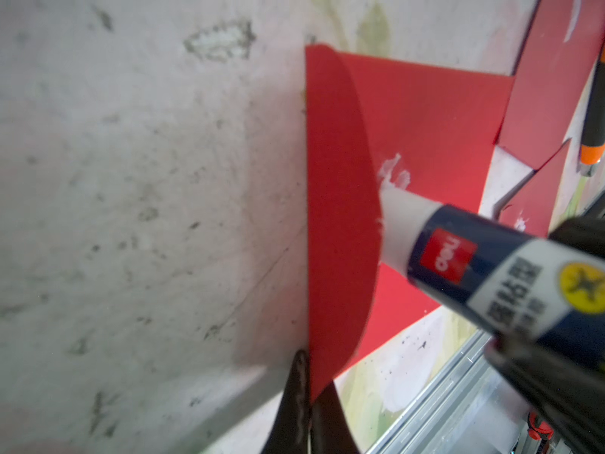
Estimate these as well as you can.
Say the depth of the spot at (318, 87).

about 6.3 cm

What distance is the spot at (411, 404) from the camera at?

about 17.2 cm

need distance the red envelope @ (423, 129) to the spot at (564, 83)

about 13.7 cm

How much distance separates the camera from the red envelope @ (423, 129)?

about 9.2 cm

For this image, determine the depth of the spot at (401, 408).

about 16.5 cm

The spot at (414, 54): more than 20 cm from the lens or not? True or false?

false

